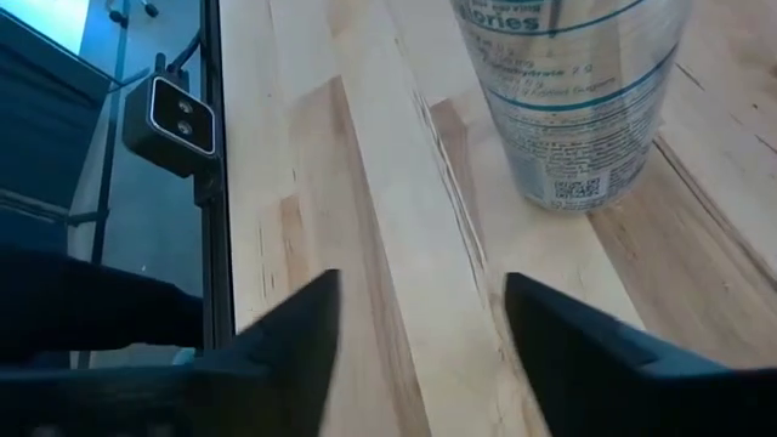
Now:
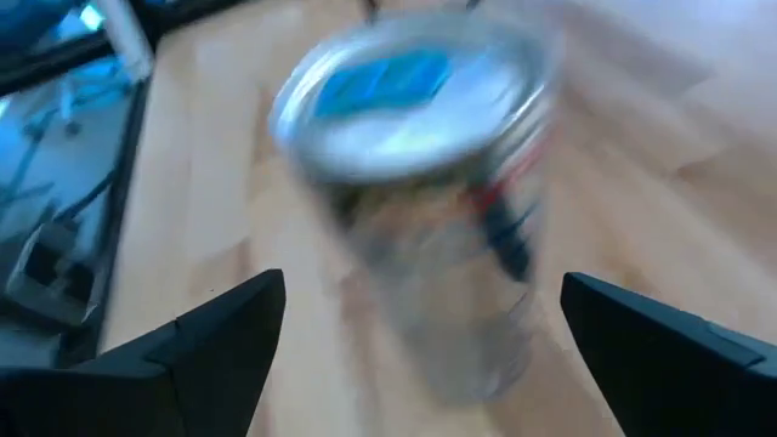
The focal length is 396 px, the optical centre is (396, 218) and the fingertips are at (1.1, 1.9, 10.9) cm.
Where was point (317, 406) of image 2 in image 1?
[419, 215]
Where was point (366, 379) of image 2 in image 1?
[464, 189]
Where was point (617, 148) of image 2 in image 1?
out of view
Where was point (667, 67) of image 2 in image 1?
out of view
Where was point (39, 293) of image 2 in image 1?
[172, 132]
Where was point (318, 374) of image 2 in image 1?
[419, 189]
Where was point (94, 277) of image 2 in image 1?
[210, 121]
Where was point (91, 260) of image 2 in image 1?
[205, 105]
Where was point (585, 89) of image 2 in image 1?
out of view
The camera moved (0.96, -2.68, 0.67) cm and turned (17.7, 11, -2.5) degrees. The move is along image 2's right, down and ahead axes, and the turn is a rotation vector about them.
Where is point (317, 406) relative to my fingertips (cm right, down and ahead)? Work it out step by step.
Match in image 1: (419, 215)
Lens distortion: small
With the camera's turn undone = (419, 215) rotated by (-17.7, -11, 2.5) degrees = (339, 341)
Disparity in y = 341 - 406 = -65 px
Pixels from centre = 341 - 218 = 123 px
Depth = (focal length * move down - pixels from centre * move ahead) / disparity = (396 * (-2.68) - 123 * 0.67) / (-65) = (-1061.28 - 82.41) / (-65) = -1143.69 / (-65) = 17.6 cm
Right of the camera = (x - centre x) * depth / focal length = (317 - 396) * 17.6 / 396 = -3.5 cm
Down from the camera = (y - centre y) * depth / focal length = (406 - 218) * 17.6 / 396 = 8.4 cm
From the fingertips = (right, down, depth) - fingertips = (-3.5, 8.4, 17.6) - (1.1, 1.9, 10.9) = (-4.6, 6.5, 6.7) cm
If I closed now, would that point be between the fingertips? no
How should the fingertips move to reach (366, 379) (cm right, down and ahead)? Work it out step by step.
Match in image 1: (464, 189)
Lens distortion: small
With the camera's turn undone = (464, 189) rotated by (-17.7, -11, 2.5) degrees = (386, 314)
Disparity in y = 314 - 379 = -65 px
Pixels from centre = 314 - 218 = 96 px
Depth = (focal length * move down - pixels from centre * move ahead) / disparity = (396 * (-2.68) - 96 * 0.67) / (-65) = (-1061.28 - 64.32) / (-65) = -1125.6 / (-65) = 17.3 cm
Right of the camera = (x - centre x) * depth / focal length = (366 - 396) * 17.3 / 396 = -1.3 cm
Down from the camera = (y - centre y) * depth / focal length = (379 - 218) * 17.3 / 396 = 7.0 cm
From the fingertips = (right, down, depth) - fingertips = (-1.3, 7.0, 17.3) - (1.1, 1.9, 10.9) = (-2.4, 5.1, 6.4) cm
If I closed now, would that point be between the fingertips? no
